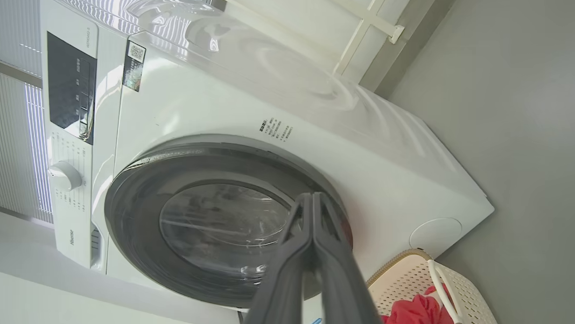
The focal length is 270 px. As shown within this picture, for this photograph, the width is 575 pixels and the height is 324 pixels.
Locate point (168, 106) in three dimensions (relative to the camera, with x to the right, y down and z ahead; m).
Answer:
(-0.178, -0.082, 0.410)

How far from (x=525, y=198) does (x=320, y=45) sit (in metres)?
1.068

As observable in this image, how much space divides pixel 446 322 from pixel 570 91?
504 millimetres

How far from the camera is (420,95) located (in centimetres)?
96.6

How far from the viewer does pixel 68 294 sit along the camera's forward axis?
141.1cm

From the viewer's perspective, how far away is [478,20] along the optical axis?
821 mm

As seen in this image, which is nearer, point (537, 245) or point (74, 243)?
point (537, 245)

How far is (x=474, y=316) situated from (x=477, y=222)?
18.5 centimetres

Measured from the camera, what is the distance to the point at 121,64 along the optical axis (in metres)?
0.388

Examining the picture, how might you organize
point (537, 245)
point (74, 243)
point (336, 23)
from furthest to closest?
point (336, 23), point (74, 243), point (537, 245)

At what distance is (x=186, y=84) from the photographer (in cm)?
39.6

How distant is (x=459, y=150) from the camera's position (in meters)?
0.684

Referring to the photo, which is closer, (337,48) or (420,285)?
(420,285)

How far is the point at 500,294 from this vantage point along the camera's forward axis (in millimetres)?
436

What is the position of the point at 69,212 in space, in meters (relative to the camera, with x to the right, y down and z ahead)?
(-0.437, 0.102, 0.535)

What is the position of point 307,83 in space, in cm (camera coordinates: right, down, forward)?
(4.1, -16.4, 56.7)

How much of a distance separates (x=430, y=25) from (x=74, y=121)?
1.198 meters

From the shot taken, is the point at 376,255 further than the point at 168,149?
Yes

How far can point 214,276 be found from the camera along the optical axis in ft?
2.005

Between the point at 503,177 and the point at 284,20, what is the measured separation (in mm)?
1095

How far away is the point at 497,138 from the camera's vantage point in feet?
1.925

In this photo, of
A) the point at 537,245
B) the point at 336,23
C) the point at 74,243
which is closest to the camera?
the point at 537,245

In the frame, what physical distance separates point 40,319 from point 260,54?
70.31 inches
